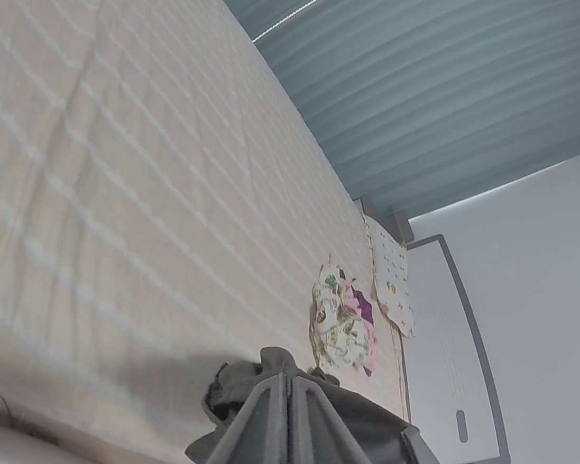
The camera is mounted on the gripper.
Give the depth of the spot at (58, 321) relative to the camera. 21.7 cm.
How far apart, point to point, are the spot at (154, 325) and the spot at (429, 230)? 201.7 cm.
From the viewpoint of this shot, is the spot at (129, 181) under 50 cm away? Yep.
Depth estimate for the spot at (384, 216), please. 219.0 cm.
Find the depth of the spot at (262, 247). 60.9 cm.
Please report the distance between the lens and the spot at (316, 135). 180.3 cm.
